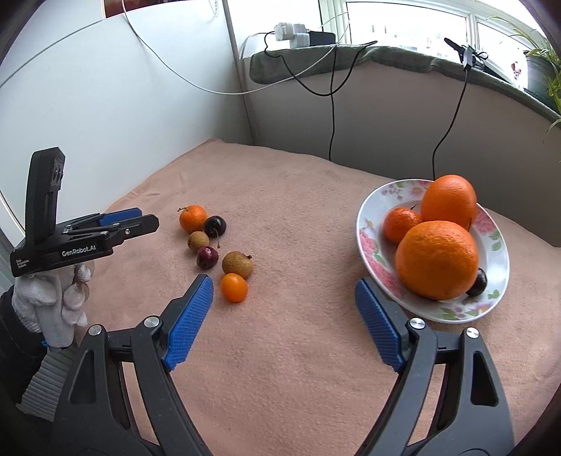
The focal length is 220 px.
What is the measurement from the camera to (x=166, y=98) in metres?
0.360

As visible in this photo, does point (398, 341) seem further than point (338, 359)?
No

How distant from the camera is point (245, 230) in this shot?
0.255m

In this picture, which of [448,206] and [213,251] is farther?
[213,251]

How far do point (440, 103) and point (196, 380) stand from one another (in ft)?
1.676

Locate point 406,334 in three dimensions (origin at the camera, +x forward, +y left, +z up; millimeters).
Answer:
(62, -46, -42)

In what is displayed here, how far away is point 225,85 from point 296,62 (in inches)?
7.95

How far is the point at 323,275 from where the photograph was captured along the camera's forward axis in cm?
19.9

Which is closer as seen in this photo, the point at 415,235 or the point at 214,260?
the point at 415,235

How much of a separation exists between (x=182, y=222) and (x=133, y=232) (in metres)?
0.088

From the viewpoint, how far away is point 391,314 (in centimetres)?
7.5

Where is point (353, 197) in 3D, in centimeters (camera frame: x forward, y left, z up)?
(27.0, -9.2, 3.1)

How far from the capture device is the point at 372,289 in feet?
0.310

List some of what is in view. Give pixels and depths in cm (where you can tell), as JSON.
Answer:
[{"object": "dark cherry", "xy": [478, 282]}, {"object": "small mandarin", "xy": [400, 225], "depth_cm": 17.9}, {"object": "floral plate", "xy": [372, 260], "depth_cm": 16.9}, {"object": "small orange kumquat", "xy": [234, 288], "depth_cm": 17.9}, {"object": "red cherry", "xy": [207, 257], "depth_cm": 21.3}]

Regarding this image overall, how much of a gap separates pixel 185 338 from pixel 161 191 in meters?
0.361

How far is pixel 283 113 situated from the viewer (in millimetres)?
490

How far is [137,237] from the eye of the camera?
0.896 ft

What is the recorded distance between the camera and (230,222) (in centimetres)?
27.1
